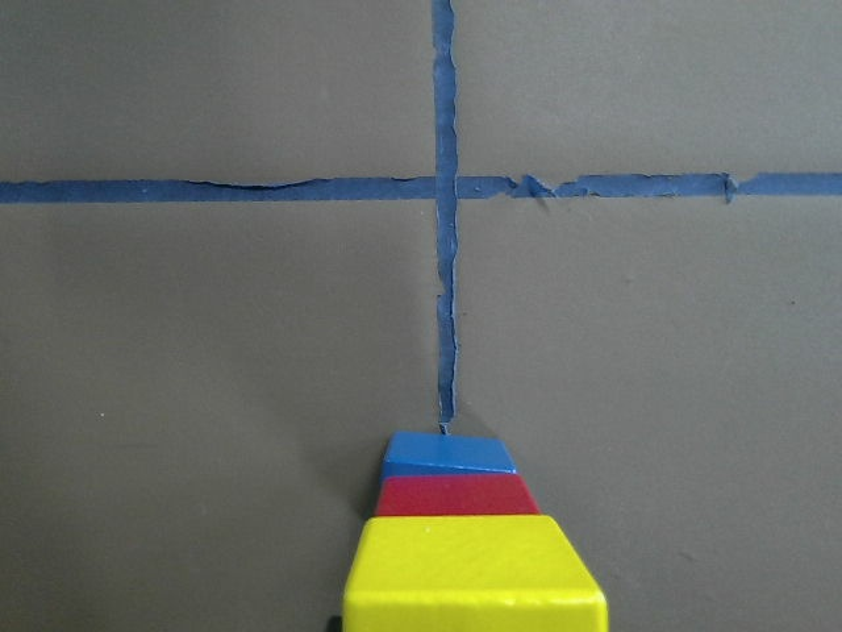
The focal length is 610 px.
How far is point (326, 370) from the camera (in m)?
0.277
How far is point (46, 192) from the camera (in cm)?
27.5
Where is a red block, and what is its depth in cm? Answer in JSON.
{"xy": [461, 494], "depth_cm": 20.0}
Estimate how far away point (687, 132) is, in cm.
27.4
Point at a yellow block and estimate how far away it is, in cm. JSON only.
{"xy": [442, 573], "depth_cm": 13.9}
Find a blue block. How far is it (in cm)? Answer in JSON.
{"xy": [413, 453], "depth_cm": 24.1}
